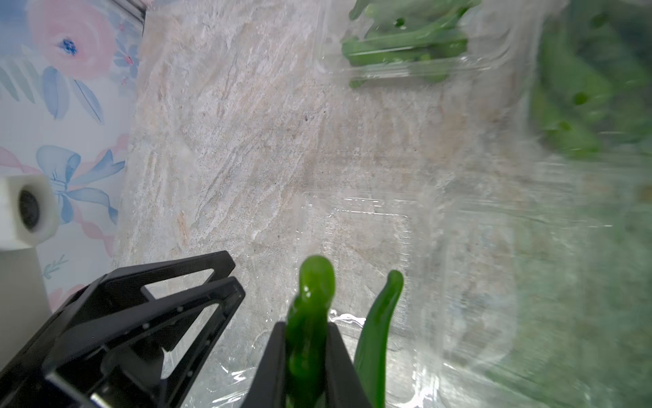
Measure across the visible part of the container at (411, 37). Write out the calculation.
Real span ≈ 22.3 cm
Edges: (315, 43), (515, 43)
Span in pixels = 515 - 315 = 200 px
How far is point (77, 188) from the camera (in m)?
0.465
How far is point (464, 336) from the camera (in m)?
0.222
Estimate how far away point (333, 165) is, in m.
0.289
